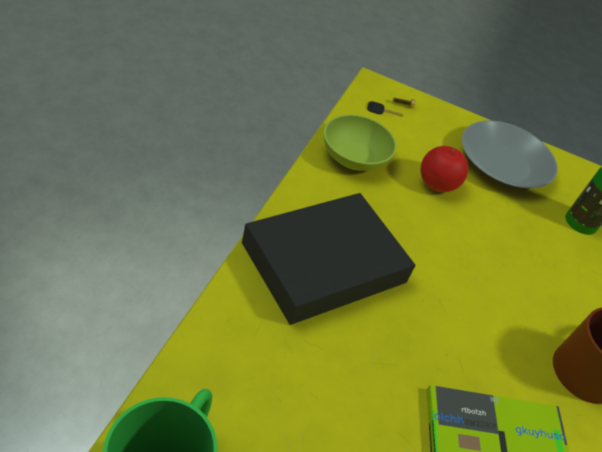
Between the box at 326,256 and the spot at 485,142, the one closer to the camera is the box at 326,256.
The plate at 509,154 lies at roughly 0.997 meters from the camera.
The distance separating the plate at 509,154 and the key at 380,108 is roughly 0.218 meters.
